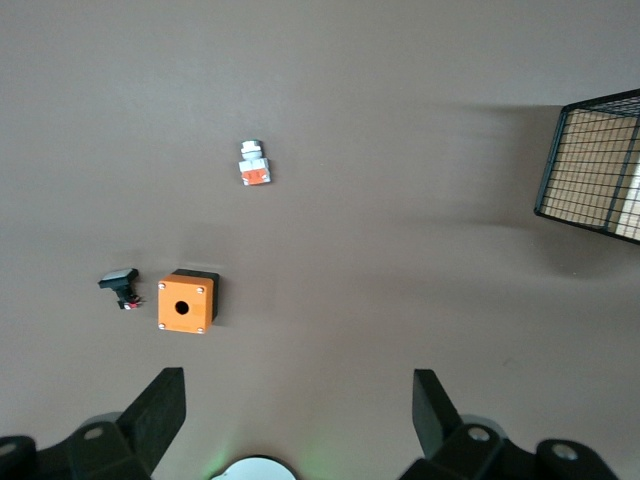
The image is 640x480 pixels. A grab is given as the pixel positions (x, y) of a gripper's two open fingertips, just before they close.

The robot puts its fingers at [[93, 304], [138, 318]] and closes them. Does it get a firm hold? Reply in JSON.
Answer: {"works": false, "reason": "misses"}

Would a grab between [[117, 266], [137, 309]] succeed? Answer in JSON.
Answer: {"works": true}

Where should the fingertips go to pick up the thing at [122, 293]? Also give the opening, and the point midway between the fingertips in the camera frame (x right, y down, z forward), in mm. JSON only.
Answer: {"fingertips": [[101, 271], [143, 295]], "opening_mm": 76, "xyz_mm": [-325, 64, 625]}

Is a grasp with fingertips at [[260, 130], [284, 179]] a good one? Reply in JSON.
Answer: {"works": false, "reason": "slips"}

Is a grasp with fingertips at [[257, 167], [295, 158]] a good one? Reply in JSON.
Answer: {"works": false, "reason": "finger_hits_object"}

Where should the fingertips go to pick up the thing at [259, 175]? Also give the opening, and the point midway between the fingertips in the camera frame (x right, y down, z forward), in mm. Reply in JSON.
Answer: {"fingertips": [[236, 165], [274, 158]], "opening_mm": 58, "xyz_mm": [-100, -121, 573]}

